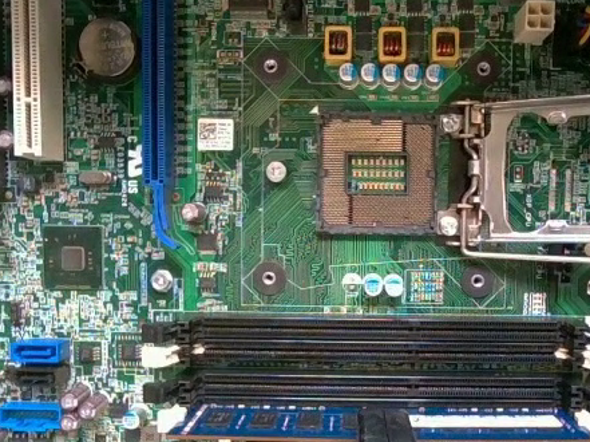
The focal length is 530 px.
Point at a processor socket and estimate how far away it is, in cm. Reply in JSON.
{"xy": [380, 173], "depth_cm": 18.7}
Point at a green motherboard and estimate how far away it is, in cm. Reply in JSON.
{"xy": [250, 243], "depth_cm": 19.0}
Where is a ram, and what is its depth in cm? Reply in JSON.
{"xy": [277, 421], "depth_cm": 17.3}
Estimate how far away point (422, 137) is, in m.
0.186
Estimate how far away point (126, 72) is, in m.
0.183
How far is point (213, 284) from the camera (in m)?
0.191
